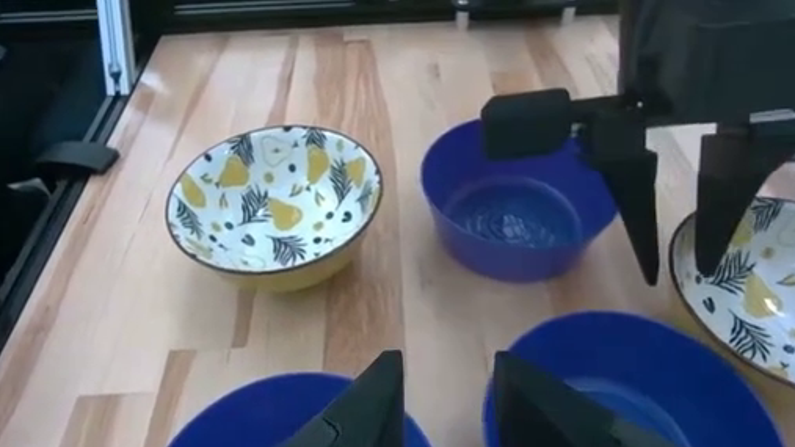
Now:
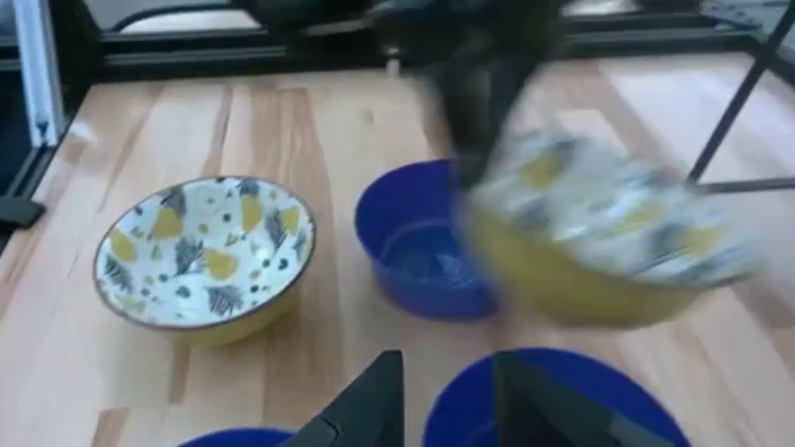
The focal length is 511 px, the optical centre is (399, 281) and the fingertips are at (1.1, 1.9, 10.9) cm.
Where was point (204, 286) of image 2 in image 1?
[268, 235]
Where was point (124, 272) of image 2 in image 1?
[193, 216]
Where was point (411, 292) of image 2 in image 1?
[475, 250]
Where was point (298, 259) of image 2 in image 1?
[362, 212]
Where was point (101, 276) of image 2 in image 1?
[172, 219]
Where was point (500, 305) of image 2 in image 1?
[567, 267]
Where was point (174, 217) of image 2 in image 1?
[241, 165]
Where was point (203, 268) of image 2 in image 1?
[267, 218]
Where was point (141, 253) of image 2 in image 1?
[209, 199]
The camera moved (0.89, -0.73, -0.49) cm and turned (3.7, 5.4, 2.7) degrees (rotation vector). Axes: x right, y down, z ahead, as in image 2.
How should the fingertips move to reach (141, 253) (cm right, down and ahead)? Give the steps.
Match in image 1: (209, 199)
Lens distortion: small
Without the rotation = (209, 199) rotated by (-3.7, -5.4, -2.7) degrees = (151, 240)
Shift in y = 240 - 253 = -13 px
Pixels from centre = 240 - 281 = -41 px
Depth = (focal length · move down - pixels from centre · move ahead) / shift = (511 · (-0.73) - (-41) · (-0.49)) / (-13) = (-373.03 - 20.09) / (-13) = -393.12 / (-13) = 30.2 cm
Right of the camera ≈ -15.4 cm
Down from the camera ≈ -1.7 cm
From the fingertips = (right, down, depth) - fingertips = (-15.4, -1.7, 30.2) - (1.1, 1.9, 10.9) = (-16.5, -3.6, 19.3) cm
Between the fingers? no
